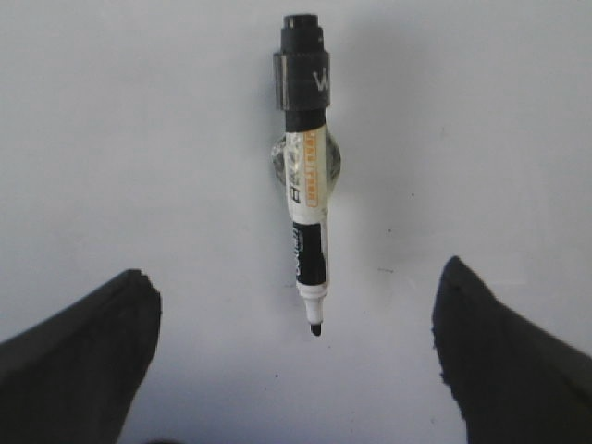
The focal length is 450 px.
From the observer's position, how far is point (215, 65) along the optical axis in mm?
193

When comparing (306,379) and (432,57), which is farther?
(306,379)

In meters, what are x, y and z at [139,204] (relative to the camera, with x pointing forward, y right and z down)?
(0.215, -0.074, 0.002)

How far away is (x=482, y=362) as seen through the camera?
0.091m

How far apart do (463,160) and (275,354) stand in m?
0.138

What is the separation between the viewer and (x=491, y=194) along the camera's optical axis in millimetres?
210

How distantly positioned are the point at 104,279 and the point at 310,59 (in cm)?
15.1

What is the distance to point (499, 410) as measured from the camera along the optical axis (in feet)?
0.278

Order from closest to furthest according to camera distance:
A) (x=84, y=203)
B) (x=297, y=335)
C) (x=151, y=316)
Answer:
1. (x=151, y=316)
2. (x=84, y=203)
3. (x=297, y=335)

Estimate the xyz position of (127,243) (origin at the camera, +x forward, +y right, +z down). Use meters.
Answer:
(0.222, -0.083, 0.021)

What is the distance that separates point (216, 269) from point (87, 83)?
103 mm

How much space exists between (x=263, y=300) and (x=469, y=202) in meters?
0.111

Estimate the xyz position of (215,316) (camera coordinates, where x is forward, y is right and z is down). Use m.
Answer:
(0.235, -0.042, 0.060)

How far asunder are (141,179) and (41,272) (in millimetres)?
74

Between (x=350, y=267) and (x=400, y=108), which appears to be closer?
(x=400, y=108)

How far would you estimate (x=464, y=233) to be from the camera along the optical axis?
0.711ft

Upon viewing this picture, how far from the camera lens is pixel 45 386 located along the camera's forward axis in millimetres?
72

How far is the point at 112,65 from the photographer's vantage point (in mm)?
194

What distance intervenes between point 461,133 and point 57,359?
17.7 centimetres

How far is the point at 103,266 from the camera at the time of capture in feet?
0.742

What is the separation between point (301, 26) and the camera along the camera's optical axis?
0.525 feet

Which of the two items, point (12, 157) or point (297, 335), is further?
point (297, 335)

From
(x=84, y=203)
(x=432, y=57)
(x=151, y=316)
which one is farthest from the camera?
(x=84, y=203)
